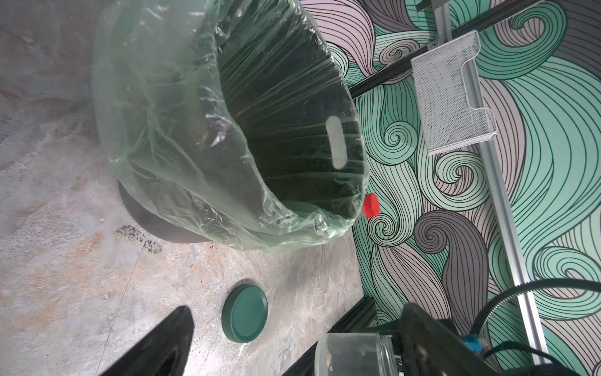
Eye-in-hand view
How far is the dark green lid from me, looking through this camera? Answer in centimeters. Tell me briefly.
The dark green lid lies at roughly 35.3cm from the camera.
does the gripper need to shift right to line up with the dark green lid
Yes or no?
no
